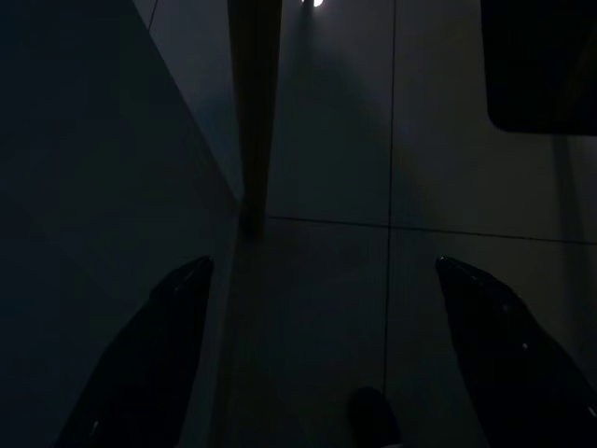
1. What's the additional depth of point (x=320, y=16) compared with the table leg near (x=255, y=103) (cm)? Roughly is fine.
About 45 centimetres.
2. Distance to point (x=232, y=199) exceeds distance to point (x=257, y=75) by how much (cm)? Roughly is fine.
Roughly 24 centimetres farther from the camera.
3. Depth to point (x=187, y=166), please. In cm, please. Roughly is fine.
Roughly 43 centimetres from the viewpoint.
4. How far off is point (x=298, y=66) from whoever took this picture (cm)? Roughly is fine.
Depth: 84 centimetres.
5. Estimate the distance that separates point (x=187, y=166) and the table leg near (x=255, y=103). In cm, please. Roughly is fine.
Straight line: 11 centimetres.
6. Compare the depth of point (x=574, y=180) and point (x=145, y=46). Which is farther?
It would be point (x=574, y=180).
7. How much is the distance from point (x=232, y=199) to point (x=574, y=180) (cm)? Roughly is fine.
About 68 centimetres, straight-line.
